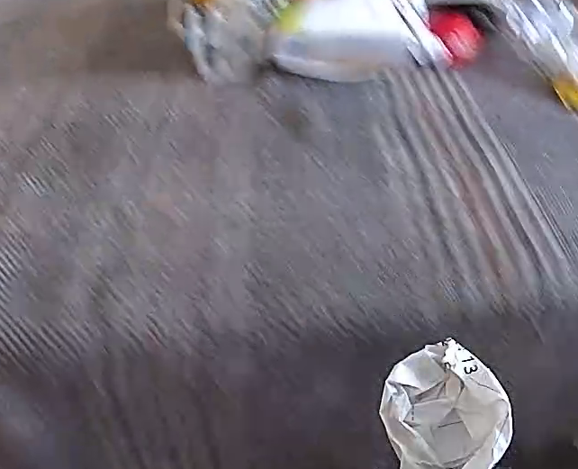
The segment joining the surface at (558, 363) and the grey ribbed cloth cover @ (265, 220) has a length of 14 centimeters.
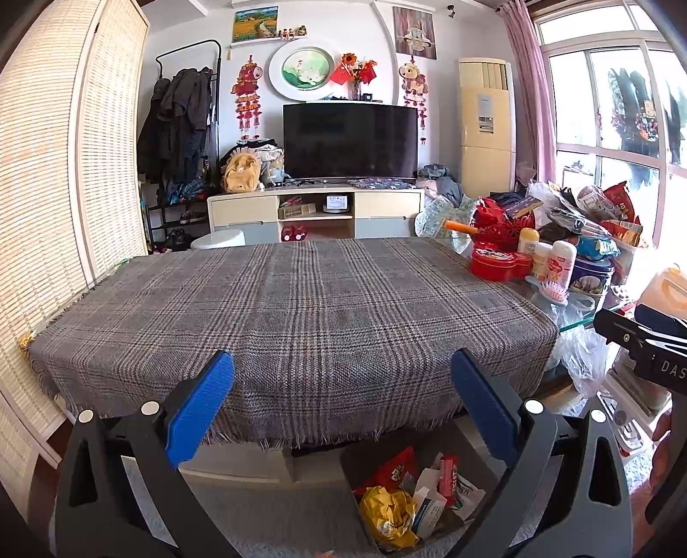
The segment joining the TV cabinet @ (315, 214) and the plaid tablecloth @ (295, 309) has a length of 150 centimeters.
